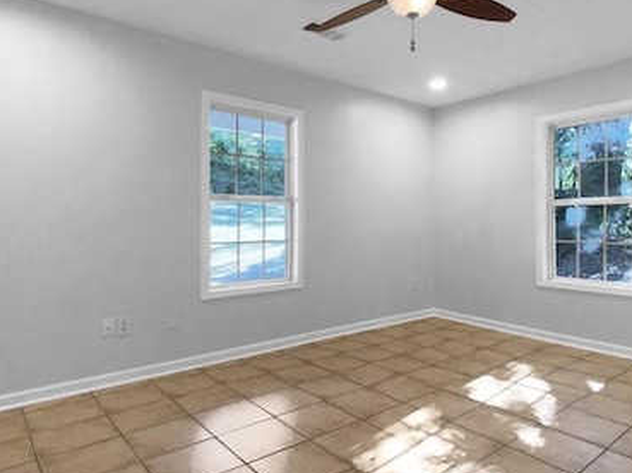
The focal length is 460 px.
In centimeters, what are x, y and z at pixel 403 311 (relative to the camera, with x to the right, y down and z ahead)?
(104, 84, 530)

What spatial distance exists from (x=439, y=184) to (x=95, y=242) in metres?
3.69

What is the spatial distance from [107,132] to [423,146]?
3442 millimetres

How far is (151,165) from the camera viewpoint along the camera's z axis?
3.62 metres

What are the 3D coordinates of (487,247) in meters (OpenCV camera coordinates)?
(1.91, 0.11, 4.90)

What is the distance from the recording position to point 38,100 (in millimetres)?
3171

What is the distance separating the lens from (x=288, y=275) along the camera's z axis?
4469 millimetres

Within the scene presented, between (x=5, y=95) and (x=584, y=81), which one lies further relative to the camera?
(x=584, y=81)

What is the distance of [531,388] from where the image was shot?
3.16 metres

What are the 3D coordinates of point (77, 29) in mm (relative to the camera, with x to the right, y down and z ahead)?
(-1634, -1455, 3271)

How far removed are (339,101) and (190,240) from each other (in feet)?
6.68

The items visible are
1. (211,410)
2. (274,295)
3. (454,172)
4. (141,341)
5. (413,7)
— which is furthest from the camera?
(454,172)

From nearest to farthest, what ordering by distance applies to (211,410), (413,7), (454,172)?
1. (413,7)
2. (211,410)
3. (454,172)

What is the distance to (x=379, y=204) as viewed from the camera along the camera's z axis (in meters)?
5.00

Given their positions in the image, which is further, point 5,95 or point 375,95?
point 375,95

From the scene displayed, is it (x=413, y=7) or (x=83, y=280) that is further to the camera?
(x=83, y=280)

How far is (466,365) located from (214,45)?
3.34 meters

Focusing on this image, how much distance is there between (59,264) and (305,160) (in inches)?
84.7

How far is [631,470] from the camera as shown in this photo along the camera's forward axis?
82.8 inches

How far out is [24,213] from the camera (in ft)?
10.4

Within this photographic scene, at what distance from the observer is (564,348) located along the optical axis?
13.3ft

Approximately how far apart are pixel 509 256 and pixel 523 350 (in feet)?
3.42

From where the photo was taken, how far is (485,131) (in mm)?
4837
